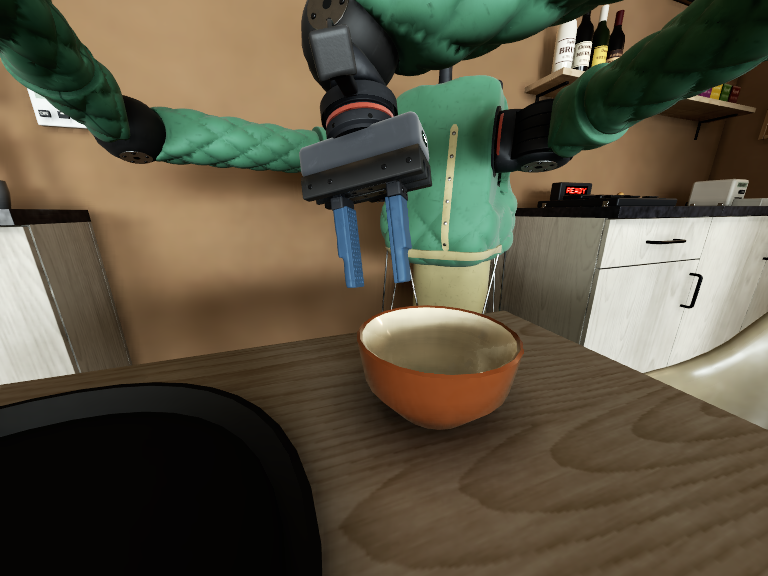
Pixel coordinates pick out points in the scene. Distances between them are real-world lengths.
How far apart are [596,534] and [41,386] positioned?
467mm

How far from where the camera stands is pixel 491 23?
0.20m

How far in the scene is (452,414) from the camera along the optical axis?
177 mm

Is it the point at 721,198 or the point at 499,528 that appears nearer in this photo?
the point at 499,528

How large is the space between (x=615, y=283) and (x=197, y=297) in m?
1.59

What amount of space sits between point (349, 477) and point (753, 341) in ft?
2.25

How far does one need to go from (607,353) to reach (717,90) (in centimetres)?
173.5

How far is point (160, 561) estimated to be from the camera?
129mm

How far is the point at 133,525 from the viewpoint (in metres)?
0.14

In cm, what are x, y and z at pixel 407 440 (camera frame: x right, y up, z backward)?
(1.7, -11.3, -20.2)

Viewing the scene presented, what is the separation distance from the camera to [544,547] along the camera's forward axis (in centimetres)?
13.7

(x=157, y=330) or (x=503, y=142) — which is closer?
(x=503, y=142)

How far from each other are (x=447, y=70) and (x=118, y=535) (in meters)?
0.92

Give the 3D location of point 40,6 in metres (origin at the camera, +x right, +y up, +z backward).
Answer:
(-0.374, 0.307, -0.297)

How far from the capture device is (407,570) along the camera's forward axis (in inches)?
5.07

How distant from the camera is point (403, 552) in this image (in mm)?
136

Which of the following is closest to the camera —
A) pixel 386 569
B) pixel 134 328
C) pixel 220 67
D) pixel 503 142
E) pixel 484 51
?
pixel 386 569

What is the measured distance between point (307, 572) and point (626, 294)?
1337 millimetres

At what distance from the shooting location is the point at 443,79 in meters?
0.70

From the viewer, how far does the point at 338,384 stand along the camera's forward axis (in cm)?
26.8

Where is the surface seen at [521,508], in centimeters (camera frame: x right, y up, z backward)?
(7.8, -12.6, -15.5)

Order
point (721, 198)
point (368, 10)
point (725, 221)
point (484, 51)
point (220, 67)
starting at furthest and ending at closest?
1. point (721, 198)
2. point (725, 221)
3. point (220, 67)
4. point (484, 51)
5. point (368, 10)

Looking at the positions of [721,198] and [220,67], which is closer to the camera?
[220,67]
